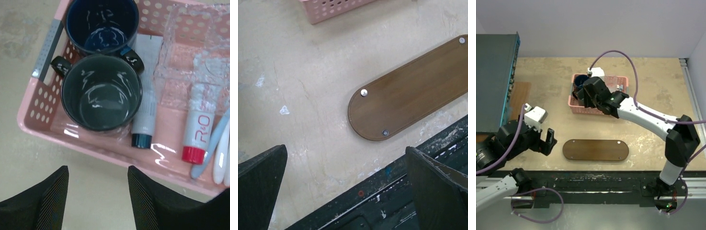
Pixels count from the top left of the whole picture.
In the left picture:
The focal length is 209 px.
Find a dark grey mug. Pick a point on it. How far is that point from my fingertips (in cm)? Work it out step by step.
Where the fingertips would meet: at (98, 169), depth ≈ 14.6 cm
Dark grey mug: at (100, 94), depth ≈ 30.7 cm
Ahead = object depth − fingertip depth = 30.7 − 14.6 = 16.1 cm
Right of the fingertips ≈ 0.1 cm
Down from the fingertips ≈ -7.0 cm
Distance = √(ahead² + right² + down²) = √(16.1² + 0.1² + (-7.0)²) = 17.6 cm
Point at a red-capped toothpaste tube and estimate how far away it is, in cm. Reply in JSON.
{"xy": [197, 126], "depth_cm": 27.2}
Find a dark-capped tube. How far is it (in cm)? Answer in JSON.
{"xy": [144, 120], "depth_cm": 27.9}
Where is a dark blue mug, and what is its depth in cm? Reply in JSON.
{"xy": [101, 24], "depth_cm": 29.8}
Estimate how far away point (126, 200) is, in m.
0.295
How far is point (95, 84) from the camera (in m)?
0.302
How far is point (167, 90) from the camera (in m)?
0.285
